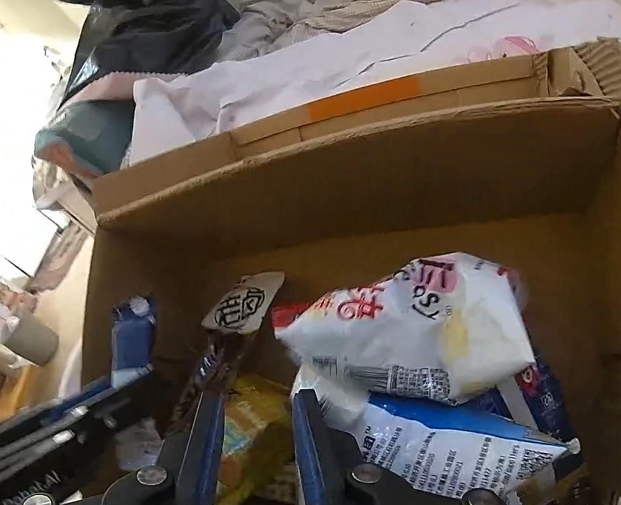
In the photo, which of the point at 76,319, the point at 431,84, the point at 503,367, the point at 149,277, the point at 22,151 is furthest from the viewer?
the point at 22,151

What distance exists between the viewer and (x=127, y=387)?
0.145 meters

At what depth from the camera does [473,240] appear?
202 millimetres

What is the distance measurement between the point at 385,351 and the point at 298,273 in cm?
12.8

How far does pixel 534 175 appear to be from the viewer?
14.8cm

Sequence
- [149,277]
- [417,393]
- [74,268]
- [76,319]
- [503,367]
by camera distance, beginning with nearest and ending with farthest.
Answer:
[503,367], [417,393], [149,277], [76,319], [74,268]

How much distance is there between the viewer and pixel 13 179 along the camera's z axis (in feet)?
6.772

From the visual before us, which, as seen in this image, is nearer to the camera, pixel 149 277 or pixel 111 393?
pixel 111 393

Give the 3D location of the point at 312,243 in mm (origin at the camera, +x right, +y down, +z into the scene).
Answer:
(1, -6, 248)

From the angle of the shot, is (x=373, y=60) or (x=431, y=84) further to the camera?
(x=373, y=60)

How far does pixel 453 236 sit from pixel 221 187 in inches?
5.06

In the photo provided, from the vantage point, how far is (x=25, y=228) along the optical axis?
2103 mm

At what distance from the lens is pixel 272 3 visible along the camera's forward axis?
0.991m

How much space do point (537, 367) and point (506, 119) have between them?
111 mm

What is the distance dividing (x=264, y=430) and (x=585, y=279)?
191 millimetres

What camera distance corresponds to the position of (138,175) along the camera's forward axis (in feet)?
0.821

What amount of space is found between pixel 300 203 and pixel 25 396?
1.465 m

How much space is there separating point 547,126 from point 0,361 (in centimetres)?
165.8

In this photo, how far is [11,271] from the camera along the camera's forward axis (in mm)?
1920

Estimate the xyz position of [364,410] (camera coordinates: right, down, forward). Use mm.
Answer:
(20, 54, 125)

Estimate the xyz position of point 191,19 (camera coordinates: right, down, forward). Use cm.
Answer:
(-21.9, -48.4, 65.2)

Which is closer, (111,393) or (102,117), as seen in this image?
(111,393)

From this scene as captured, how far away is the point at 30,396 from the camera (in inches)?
42.85
